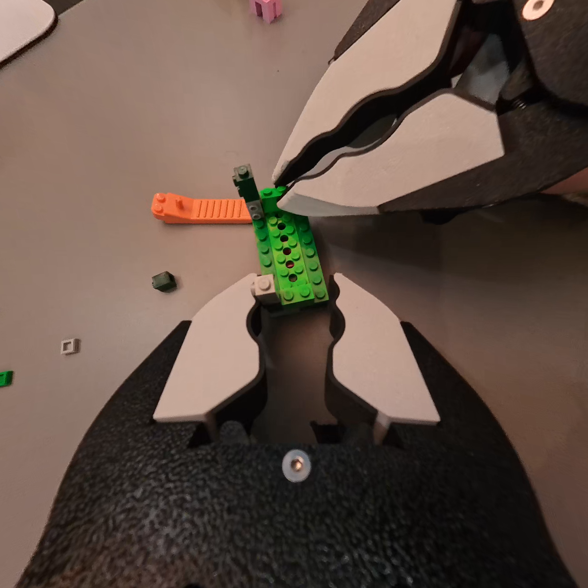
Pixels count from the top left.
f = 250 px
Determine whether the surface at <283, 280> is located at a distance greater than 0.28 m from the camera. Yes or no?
No.
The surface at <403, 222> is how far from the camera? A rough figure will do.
Seen from the camera, the surface at <403, 222> lies at a depth of 0.15 m.
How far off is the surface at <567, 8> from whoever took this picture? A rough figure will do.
The surface at <567, 8> lies at roughly 0.06 m from the camera.
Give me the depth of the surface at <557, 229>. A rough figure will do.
The camera sees the surface at <557, 229> at a depth of 0.15 m.
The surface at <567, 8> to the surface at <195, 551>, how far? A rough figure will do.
The vector from the surface at <567, 8> to the surface at <195, 551> has a length of 0.15 m.
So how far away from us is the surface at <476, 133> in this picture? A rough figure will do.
In this image, the depth of the surface at <476, 133> is roughly 0.08 m.
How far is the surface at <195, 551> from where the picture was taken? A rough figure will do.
Seen from the camera, the surface at <195, 551> lies at a depth of 0.04 m.
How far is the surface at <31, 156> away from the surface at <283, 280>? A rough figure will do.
Measured in 3D, the distance from the surface at <31, 156> to the surface at <283, 280> is 0.23 m.
